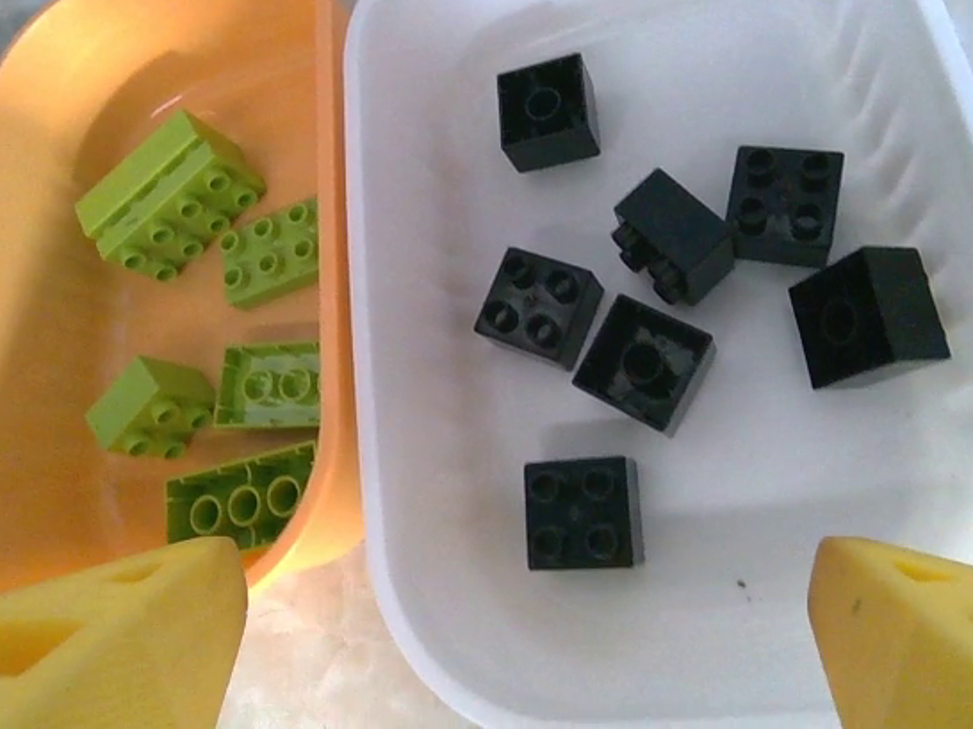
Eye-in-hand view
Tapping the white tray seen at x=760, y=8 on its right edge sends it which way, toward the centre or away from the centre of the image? toward the centre
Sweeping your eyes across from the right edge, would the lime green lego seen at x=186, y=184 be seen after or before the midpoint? after
